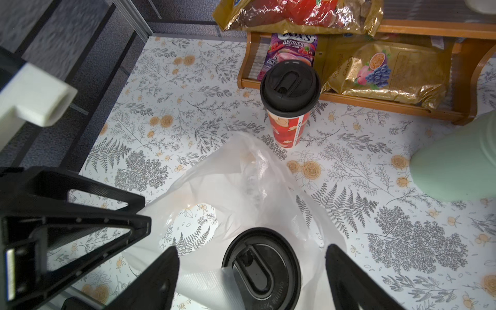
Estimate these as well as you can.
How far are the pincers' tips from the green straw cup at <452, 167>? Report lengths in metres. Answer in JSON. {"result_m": 0.359}
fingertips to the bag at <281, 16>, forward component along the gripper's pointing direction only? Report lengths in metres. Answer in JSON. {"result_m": 0.276}
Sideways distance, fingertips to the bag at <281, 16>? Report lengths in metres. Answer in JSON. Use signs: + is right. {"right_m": 0.047}
